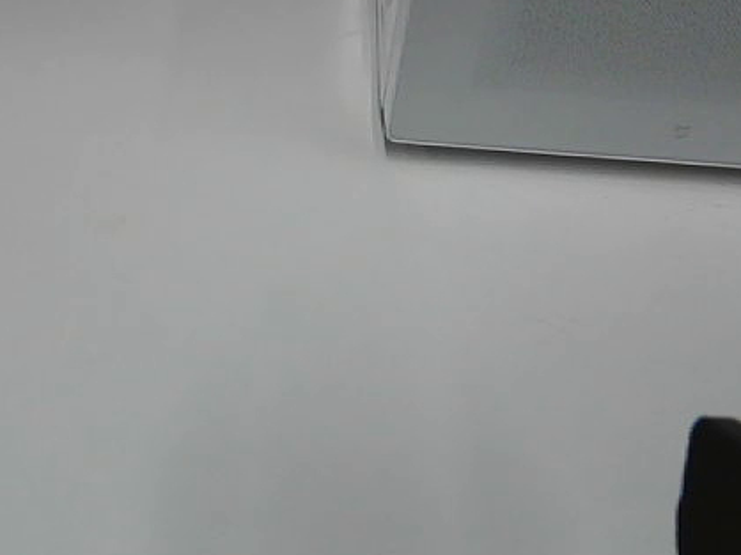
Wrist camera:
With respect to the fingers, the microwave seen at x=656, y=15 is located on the right.
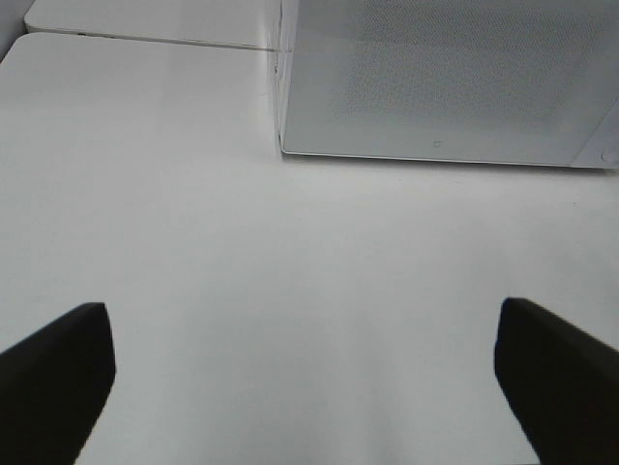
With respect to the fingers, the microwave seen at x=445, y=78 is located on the right.
